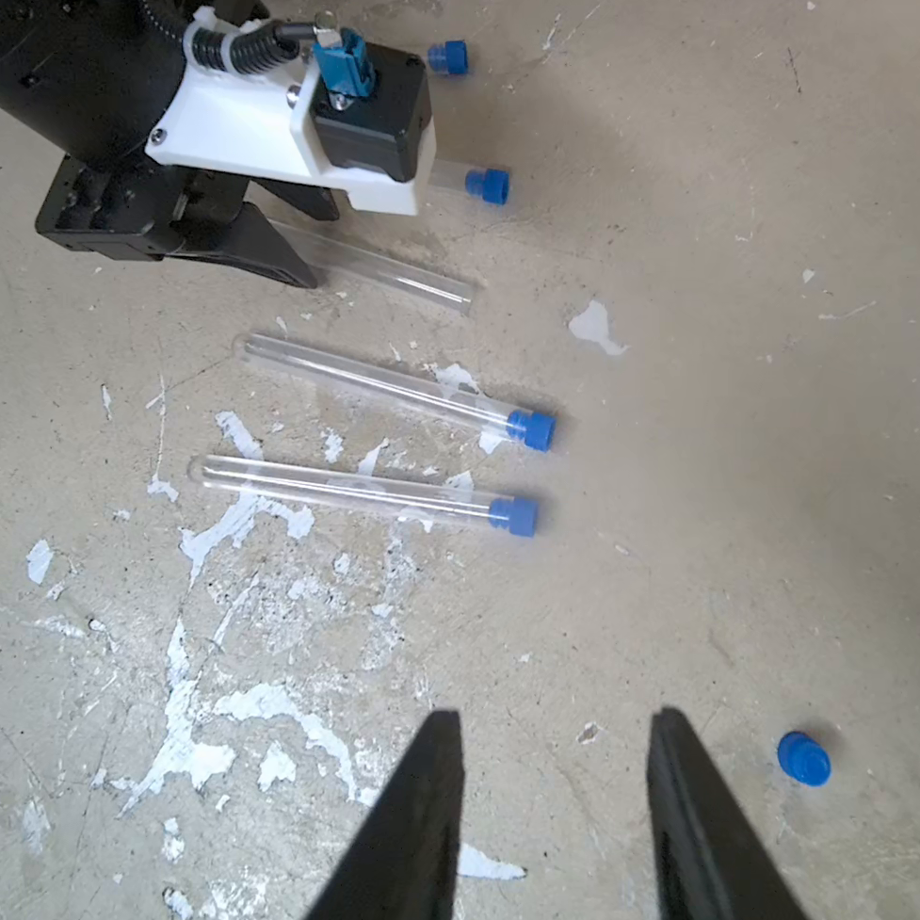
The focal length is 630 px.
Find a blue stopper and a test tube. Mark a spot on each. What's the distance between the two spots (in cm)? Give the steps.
Blue stopper: pixel (802, 756), depth ≈ 24.3 cm
Test tube: pixel (463, 407), depth ≈ 30.4 cm
Gap in the image plane ≈ 18.5 cm
Depth gap = 30.4 - 24.3 = 6.1 cm
Distance = sqrt(gap in the image plane^2 + depth gap^2) = sqrt(18.5^2 + 6.1^2) = 19.5 cm
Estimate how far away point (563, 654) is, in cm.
27.0
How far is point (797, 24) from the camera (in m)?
0.37
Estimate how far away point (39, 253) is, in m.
0.33
